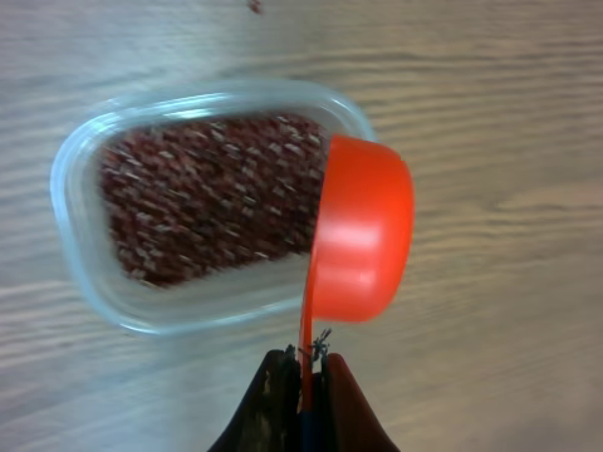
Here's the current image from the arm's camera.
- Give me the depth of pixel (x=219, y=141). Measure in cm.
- 23.7cm, roughly.
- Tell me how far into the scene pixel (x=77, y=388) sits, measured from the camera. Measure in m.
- Approximately 0.277m.
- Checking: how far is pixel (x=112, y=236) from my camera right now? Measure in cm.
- Approximately 22.2cm.
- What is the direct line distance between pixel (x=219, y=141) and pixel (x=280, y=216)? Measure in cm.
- 5.9cm or so.
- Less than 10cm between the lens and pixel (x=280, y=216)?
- Nope.
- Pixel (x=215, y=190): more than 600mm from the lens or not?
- Nope.
